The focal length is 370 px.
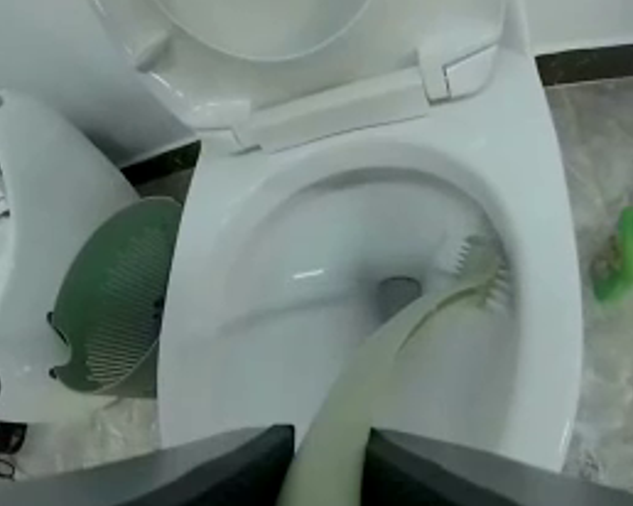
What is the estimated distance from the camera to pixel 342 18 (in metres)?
0.304

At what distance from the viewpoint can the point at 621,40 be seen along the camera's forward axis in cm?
58.3

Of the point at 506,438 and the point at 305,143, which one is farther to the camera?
the point at 305,143

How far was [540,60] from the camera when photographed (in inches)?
26.25

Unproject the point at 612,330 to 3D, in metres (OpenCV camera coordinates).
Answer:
(0.470, 0.123, 0.489)

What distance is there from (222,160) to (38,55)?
770 millimetres

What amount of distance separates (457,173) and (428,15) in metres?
0.135

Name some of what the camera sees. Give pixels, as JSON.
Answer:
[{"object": "pale green toilet brush", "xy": [325, 497]}]

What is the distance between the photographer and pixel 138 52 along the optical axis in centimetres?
31.5

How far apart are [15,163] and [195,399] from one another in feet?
1.969

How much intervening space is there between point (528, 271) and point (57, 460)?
1239 mm

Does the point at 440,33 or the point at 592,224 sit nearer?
the point at 440,33

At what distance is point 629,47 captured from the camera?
584 millimetres

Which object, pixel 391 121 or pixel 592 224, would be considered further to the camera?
pixel 592 224

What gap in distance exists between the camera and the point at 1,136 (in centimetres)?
56.0

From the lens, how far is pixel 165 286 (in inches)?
31.25

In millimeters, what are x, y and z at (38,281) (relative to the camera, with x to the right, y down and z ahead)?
(-510, 51, 591)

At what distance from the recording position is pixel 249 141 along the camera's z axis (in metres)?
0.377
